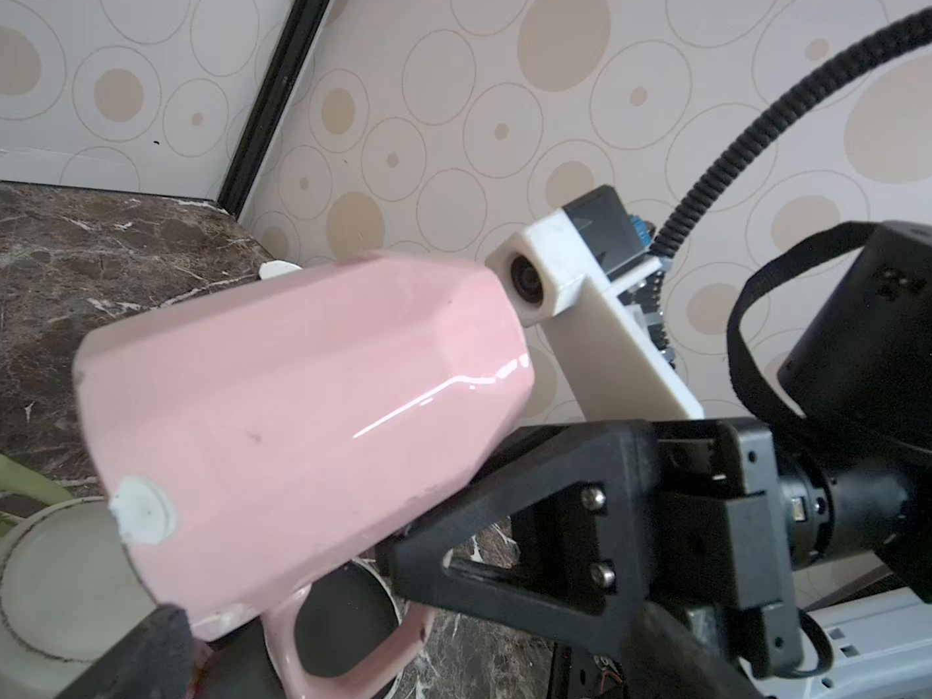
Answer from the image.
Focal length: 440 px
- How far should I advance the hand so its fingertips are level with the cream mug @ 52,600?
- Approximately 60 millimetres
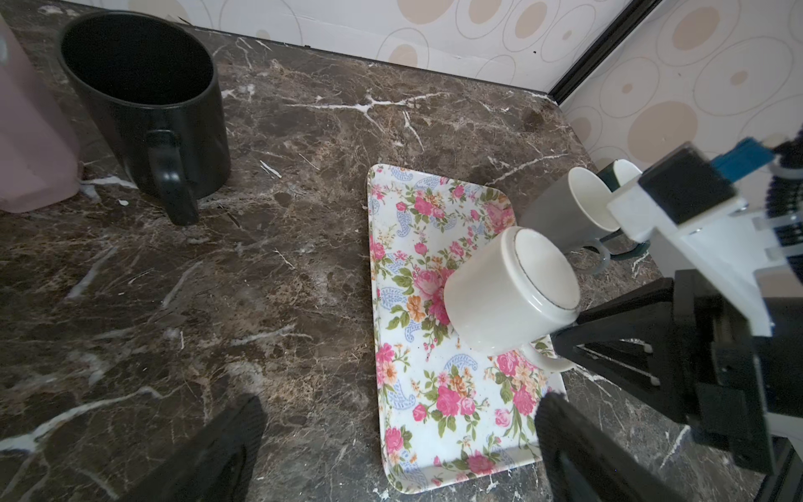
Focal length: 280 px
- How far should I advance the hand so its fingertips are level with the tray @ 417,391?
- Approximately 114 millimetres
